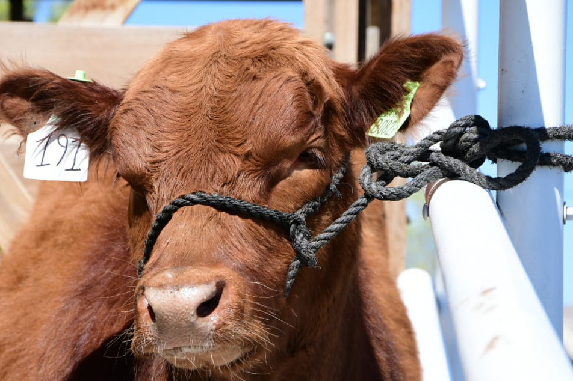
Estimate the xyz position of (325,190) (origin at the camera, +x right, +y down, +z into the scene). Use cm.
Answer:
(12, 0, 212)

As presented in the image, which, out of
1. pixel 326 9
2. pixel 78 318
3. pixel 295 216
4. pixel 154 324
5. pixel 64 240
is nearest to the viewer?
pixel 154 324

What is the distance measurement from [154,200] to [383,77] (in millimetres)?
807

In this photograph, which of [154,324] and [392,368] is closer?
[154,324]

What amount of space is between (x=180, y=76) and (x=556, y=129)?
1.11 m

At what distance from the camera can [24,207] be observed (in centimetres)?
391

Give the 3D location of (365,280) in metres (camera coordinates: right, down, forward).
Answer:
(0.33, 0.37, 2.88)

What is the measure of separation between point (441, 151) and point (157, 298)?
2.48ft

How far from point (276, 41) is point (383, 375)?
1309 millimetres

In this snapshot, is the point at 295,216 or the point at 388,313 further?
the point at 388,313

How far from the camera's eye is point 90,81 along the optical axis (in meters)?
2.48

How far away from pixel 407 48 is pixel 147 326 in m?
1.12

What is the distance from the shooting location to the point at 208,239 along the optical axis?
5.93ft

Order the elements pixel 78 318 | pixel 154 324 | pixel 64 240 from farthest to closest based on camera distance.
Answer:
pixel 64 240, pixel 78 318, pixel 154 324

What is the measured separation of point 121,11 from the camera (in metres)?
3.95

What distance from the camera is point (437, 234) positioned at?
1303mm

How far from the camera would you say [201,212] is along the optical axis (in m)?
1.85

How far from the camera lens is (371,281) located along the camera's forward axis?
10.0ft

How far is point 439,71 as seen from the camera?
2.17 m

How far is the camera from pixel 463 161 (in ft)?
5.41

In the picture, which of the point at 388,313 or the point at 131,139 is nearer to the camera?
the point at 131,139

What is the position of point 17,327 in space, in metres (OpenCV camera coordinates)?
(-1.13, 0.57, 2.96)

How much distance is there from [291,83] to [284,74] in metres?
0.04
